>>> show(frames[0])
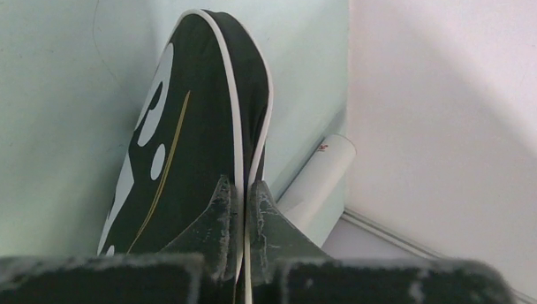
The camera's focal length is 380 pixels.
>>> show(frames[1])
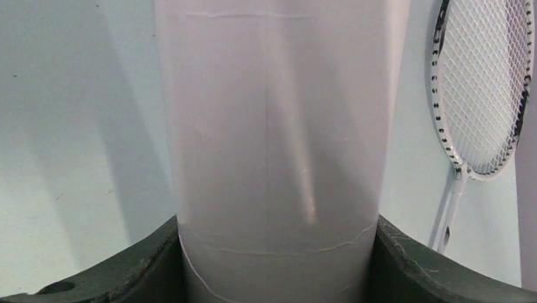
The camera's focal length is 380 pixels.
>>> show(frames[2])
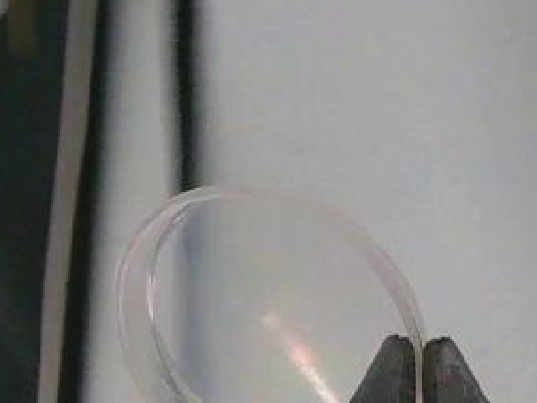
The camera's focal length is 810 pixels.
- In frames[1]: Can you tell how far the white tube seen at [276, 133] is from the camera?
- roughly 0.078 meters
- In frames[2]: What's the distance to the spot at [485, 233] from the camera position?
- roughly 0.305 meters
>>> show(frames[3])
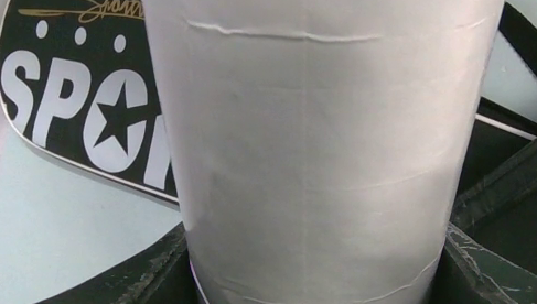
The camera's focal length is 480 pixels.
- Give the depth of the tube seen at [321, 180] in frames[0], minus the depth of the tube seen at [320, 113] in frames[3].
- 0.585 meters
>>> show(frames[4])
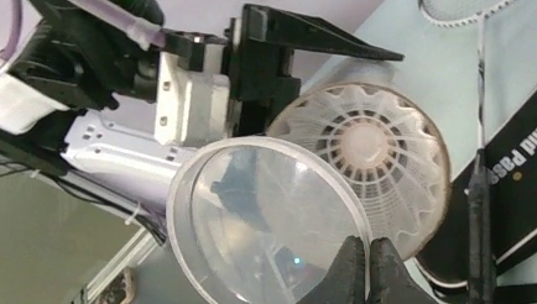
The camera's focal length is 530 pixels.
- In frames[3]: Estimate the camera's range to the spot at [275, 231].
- roughly 0.083 meters
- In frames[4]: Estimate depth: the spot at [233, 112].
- roughly 0.361 meters
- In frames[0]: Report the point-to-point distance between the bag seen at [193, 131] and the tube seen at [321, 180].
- roughly 0.510 meters
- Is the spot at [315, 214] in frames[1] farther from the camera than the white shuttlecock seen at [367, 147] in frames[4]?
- nope
